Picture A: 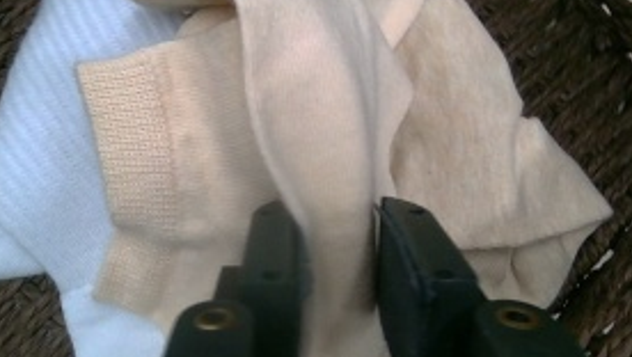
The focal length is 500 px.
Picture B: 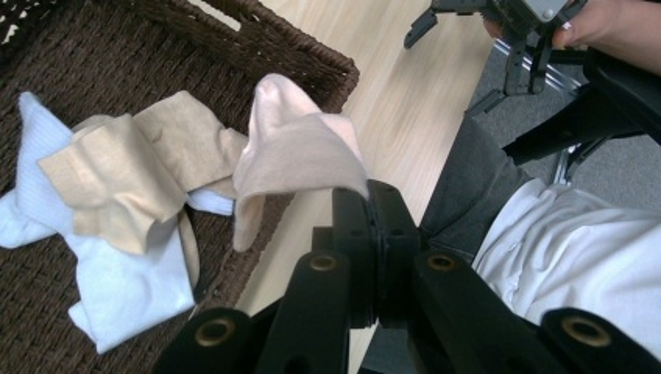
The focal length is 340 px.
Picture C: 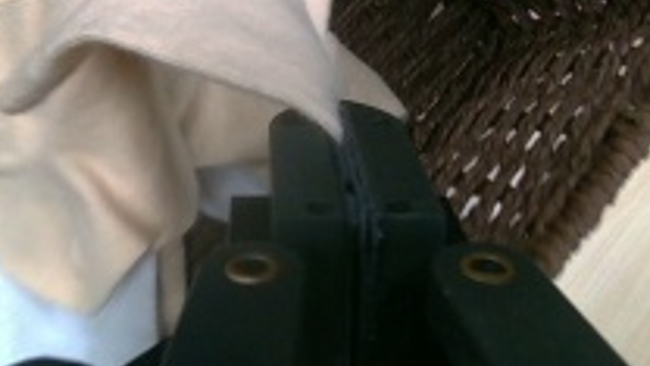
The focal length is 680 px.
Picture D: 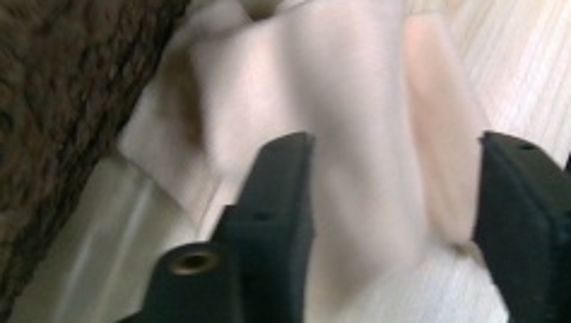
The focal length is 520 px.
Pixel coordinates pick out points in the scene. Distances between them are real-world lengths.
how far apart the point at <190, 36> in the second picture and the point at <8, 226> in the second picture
Straight line: 211 mm.
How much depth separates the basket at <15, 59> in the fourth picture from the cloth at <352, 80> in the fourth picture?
Depth difference is 97 mm.
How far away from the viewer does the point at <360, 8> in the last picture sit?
Its depth is about 168 mm.
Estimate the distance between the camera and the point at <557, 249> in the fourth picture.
Looks like 69 mm.
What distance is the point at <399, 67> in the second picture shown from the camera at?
Maybe 392 mm.
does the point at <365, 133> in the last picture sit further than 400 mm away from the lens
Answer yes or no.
No
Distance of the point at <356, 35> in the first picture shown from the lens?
Maybe 110 mm.
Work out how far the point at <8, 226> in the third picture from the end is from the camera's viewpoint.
Its depth is about 258 mm.
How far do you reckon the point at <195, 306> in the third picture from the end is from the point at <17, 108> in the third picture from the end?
The distance is about 219 mm.
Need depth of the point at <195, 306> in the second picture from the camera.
Estimated at 286 mm.
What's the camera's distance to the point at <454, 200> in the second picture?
I'd say 469 mm.
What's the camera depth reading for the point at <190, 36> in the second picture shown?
Looks like 305 mm.
